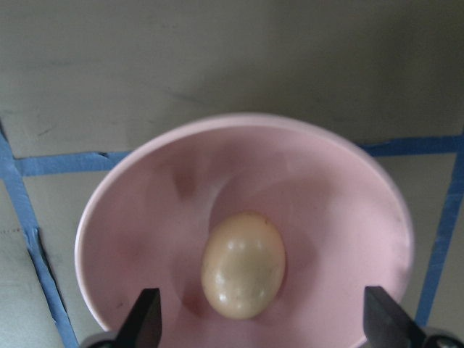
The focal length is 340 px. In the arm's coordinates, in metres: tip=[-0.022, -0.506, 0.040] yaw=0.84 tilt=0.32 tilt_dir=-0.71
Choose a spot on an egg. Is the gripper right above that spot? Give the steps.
Egg: pixel (242, 264)
Spot straight below the gripper: (259, 290)
Gap right in the picture ~ -0.008 m
Gap up in the picture ~ 0.013 m
Picture right, in the arm's axes = (cos(yaw), sin(yaw)) = (cos(0.84), sin(0.84)) = (0.667, 0.745)
Picture up, in the arm's axes = (-sin(yaw), cos(yaw)) = (-0.745, 0.667)
Move = gap right * picture right + gap up * picture up = -0.008 * (0.667, 0.745) + 0.013 * (-0.745, 0.667) = (-0.015, 0.003) m
New position = tip + move = (-0.022, -0.506) + (-0.015, 0.003) = (-0.037, -0.503) m
Distance to move = sqrt((-0.015)**2 + 0.003**2) = 0.015 m
Lined up (within 0.02 m)? 0.015 < 0.02, so yes
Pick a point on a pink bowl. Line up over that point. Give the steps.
Pink bowl: pixel (326, 202)
Spot straight below the gripper: (259, 290)
Gap right in the picture ~ 0.035 m
Gap up in the picture ~ 0.036 m
Picture right, in the arm's axes = (cos(yaw), sin(yaw)) = (cos(0.84), sin(0.84)) = (0.667, 0.745)
Picture up, in the arm's axes = (-sin(yaw), cos(yaw)) = (-0.745, 0.667)
Move = gap right * picture right + gap up * picture up = 0.035 * (0.667, 0.745) + 0.036 * (-0.745, 0.667) = (-0.003, 0.050) m
New position = tip + move = (-0.022, -0.506) + (-0.003, 0.050) = (-0.025, -0.456) m
Distance to move = sqrt((-0.003)**2 + 0.050**2) = 0.050 m
Lined up already (within 0.02 m)? 0.050 >= 0.02, so no
